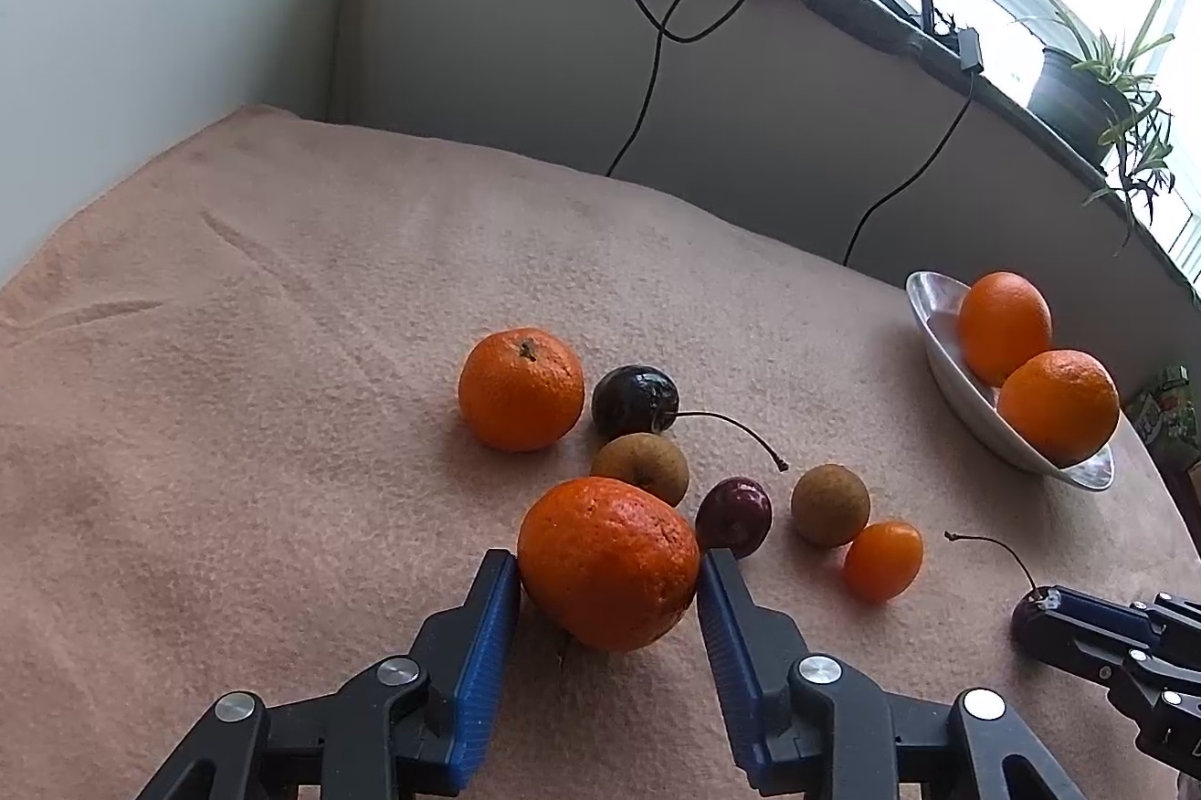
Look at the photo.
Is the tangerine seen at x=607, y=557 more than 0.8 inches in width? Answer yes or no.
Yes.
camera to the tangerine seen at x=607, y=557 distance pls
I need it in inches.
About 4.1 inches.
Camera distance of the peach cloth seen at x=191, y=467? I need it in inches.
About 4.8 inches.
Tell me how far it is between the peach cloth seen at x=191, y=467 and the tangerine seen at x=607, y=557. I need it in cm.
About 11.6 centimeters.
